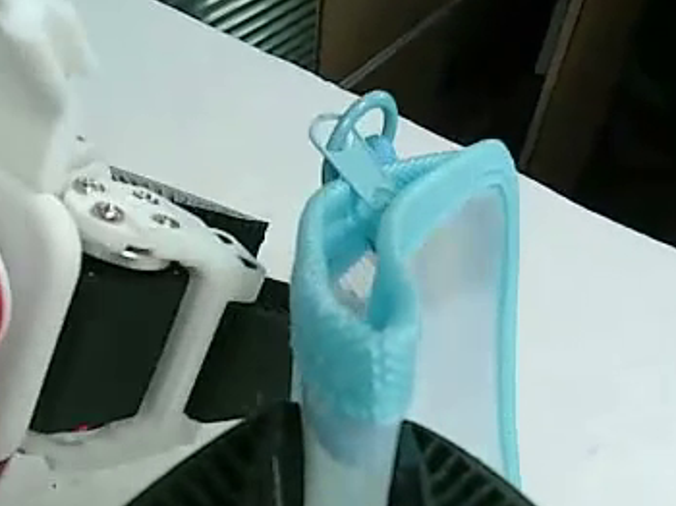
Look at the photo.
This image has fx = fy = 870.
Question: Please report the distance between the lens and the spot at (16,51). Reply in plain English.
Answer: Depth: 158 millimetres.

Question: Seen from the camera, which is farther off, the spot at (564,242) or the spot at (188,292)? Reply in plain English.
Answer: The spot at (564,242) is farther.

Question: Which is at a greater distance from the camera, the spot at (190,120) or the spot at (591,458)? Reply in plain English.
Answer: The spot at (190,120) sits farther back.

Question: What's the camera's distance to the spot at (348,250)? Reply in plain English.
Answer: 154 millimetres.

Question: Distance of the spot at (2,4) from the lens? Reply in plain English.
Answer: 158 millimetres from the camera.

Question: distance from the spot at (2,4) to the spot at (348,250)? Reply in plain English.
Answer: About 73 millimetres, straight-line.

